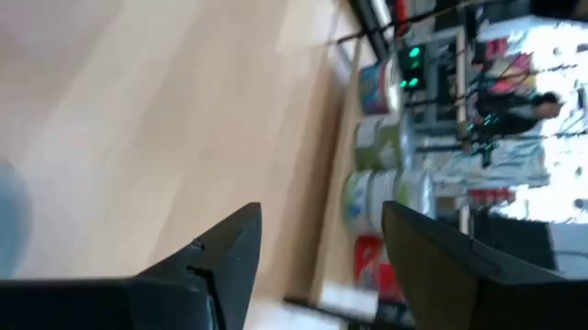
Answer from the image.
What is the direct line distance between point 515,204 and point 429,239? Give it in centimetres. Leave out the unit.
482.6

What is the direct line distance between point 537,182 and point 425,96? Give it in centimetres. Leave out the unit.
193.2

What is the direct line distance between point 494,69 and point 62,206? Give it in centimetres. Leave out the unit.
458.7

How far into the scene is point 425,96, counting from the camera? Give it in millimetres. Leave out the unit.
3356

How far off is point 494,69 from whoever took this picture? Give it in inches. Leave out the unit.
145.7

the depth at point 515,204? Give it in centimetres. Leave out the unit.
388.9

